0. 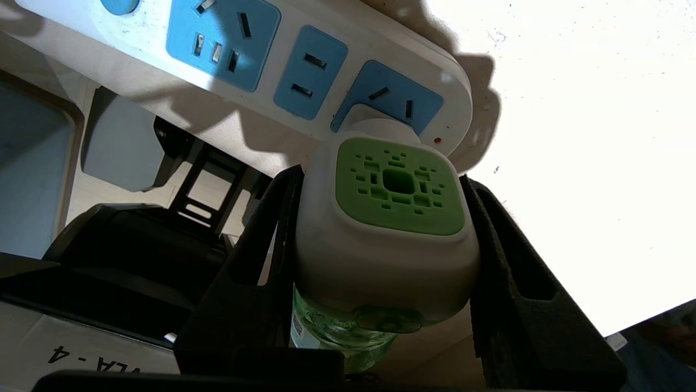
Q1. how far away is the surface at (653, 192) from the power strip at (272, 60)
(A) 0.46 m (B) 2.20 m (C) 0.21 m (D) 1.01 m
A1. (C) 0.21 m

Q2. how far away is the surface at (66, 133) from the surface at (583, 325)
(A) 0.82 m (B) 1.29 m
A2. (B) 1.29 m

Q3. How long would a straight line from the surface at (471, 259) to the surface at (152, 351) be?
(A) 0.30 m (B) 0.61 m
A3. (A) 0.30 m

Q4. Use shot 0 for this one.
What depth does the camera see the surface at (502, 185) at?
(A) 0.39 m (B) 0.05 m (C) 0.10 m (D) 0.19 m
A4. (D) 0.19 m

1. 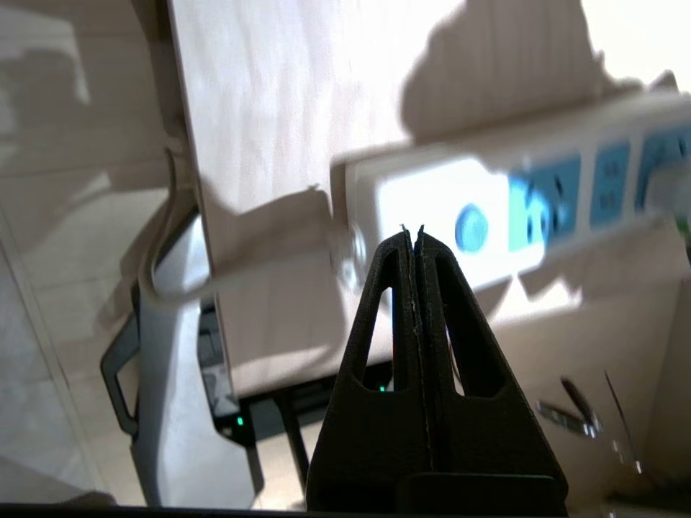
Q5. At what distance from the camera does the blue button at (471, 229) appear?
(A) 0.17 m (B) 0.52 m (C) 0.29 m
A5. (A) 0.17 m

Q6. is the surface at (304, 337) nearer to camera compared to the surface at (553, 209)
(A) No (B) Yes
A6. (A) No

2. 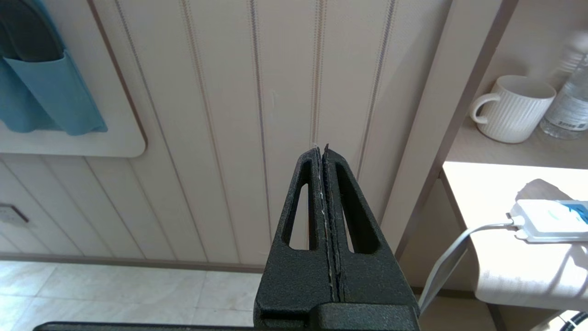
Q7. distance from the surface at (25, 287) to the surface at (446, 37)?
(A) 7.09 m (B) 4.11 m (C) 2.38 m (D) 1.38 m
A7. (D) 1.38 m

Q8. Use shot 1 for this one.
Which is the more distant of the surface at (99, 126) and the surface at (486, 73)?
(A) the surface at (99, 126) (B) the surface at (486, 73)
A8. (A) the surface at (99, 126)

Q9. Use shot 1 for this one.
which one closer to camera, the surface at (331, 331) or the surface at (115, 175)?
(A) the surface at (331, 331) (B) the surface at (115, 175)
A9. (A) the surface at (331, 331)

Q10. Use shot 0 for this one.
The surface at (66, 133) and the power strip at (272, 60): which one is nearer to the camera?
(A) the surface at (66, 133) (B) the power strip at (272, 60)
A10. (B) the power strip at (272, 60)

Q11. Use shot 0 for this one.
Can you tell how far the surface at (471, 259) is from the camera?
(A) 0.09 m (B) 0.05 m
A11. (A) 0.09 m

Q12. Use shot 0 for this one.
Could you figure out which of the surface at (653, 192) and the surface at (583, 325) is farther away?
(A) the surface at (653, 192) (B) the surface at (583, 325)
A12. (A) the surface at (653, 192)

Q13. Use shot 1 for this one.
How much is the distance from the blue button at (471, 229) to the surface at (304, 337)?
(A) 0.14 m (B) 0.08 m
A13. (B) 0.08 m

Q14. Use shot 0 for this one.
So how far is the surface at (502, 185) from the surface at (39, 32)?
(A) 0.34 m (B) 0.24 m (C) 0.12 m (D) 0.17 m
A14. (B) 0.24 m

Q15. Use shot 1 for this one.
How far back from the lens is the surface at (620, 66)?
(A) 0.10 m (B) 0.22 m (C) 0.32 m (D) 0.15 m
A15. (B) 0.22 m

